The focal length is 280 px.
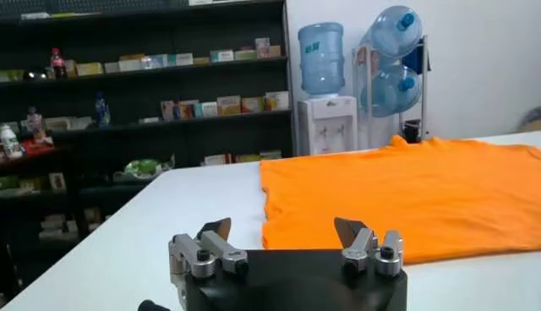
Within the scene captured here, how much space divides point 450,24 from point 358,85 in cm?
76.1

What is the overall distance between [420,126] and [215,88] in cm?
134.5

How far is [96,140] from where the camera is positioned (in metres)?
1.863

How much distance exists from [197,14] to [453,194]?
1615mm

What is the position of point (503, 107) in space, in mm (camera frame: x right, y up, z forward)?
(1683, 377, 1997)

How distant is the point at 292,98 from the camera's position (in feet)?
5.448

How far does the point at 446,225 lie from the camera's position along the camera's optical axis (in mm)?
321

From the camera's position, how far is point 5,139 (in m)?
1.235

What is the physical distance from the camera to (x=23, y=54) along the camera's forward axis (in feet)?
5.685

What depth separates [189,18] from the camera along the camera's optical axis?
162.0 centimetres

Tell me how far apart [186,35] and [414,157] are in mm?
1627

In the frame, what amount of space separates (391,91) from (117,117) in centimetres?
173.0

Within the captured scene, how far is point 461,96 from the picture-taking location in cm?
196.2

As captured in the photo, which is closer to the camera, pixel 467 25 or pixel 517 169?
pixel 517 169

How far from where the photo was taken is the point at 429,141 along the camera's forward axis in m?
0.691

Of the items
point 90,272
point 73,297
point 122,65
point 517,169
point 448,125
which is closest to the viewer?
point 73,297

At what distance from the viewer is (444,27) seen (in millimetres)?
1846

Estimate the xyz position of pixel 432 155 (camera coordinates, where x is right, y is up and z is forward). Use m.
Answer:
(0.346, 0.009, 0.593)

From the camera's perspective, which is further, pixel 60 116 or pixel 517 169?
pixel 60 116

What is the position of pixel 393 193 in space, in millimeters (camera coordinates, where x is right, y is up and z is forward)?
(189, -51, 427)

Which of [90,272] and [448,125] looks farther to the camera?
[448,125]

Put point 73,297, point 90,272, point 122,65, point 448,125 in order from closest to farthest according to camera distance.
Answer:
1. point 73,297
2. point 90,272
3. point 122,65
4. point 448,125

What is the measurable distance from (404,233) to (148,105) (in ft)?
6.100
